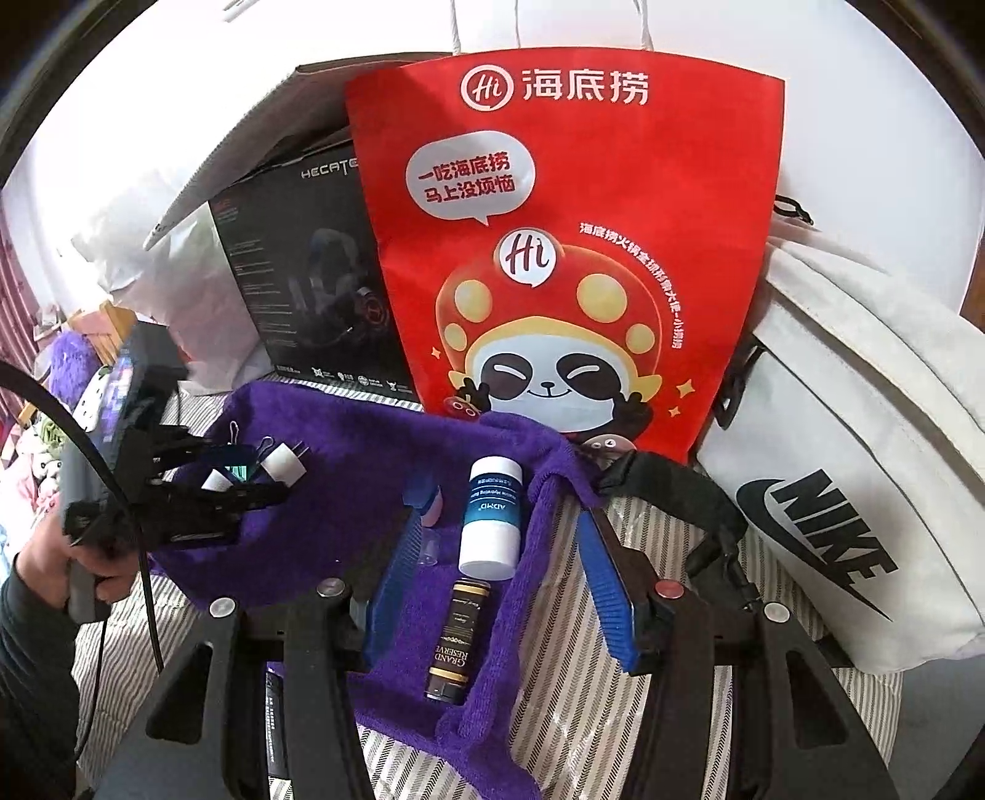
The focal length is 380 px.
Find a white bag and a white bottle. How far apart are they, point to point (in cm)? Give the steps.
White bag: at (825, 392), depth ≈ 14.4 cm
White bottle: at (490, 532), depth ≈ 21.2 cm
Gap in the image plane ≈ 19.3 cm
Depth gap = 21.2 − 14.4 = 6.8 cm
Total distance = √(gap in the image plane² + depth gap²) = √(19.3² + 6.8²) = 20.5 cm
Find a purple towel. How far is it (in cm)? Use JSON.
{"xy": [364, 454], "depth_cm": 30.0}
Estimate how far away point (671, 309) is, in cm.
18.6
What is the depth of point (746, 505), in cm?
20.9
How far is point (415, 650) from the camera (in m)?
0.193
